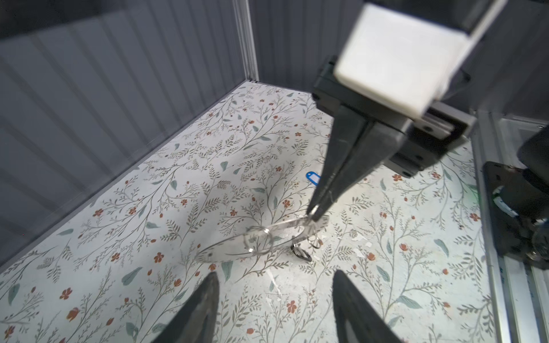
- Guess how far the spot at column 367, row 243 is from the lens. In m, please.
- approx. 0.320 metres
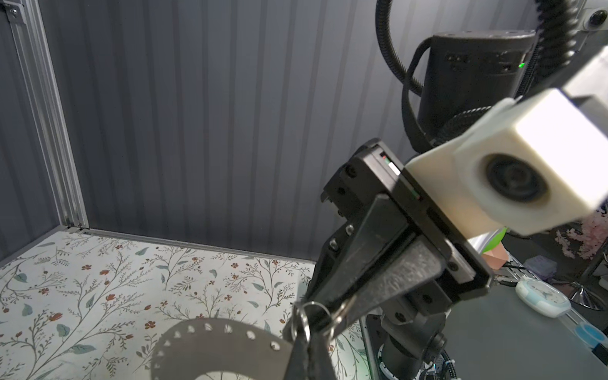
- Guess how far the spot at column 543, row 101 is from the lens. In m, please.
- approx. 0.073 metres
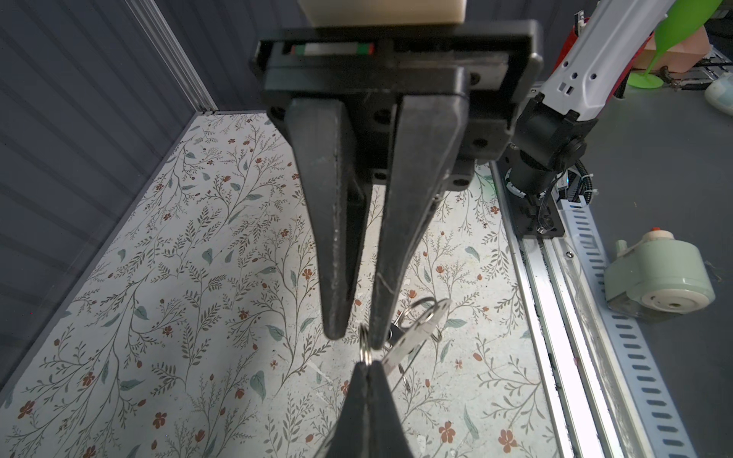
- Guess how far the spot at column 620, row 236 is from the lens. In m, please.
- approx. 0.391 metres
